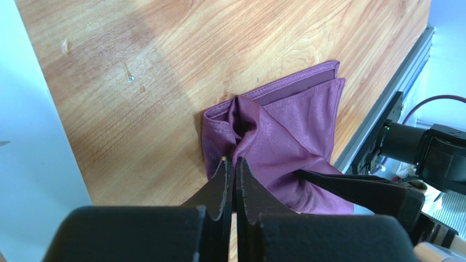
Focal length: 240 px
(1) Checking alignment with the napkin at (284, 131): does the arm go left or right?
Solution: right
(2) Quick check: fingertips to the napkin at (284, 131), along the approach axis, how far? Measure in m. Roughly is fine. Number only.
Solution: 0.05
